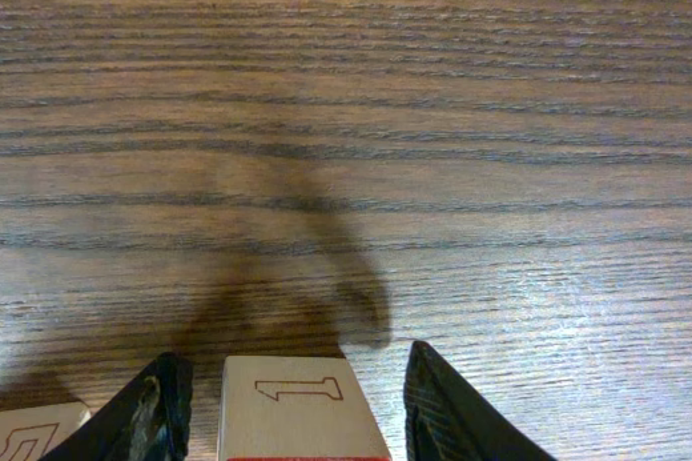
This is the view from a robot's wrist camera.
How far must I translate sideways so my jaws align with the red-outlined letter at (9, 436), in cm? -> 5.7 centimetres left
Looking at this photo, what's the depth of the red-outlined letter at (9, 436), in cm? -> 9.1 centimetres
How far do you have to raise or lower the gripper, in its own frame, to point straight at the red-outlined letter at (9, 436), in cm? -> 0.8 centimetres down
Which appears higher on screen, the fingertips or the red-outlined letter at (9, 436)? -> the fingertips
